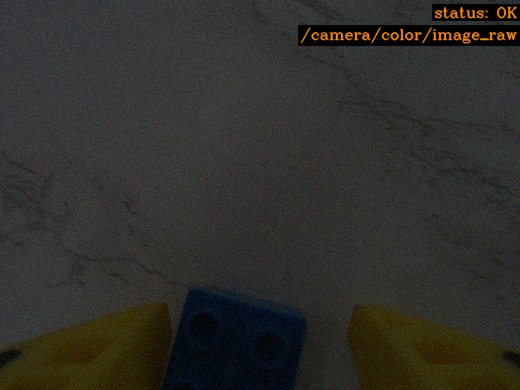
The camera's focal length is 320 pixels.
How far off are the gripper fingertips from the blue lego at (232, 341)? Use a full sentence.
From the fingertips, the distance to the blue lego at (232, 341) comes to 0.6 in.
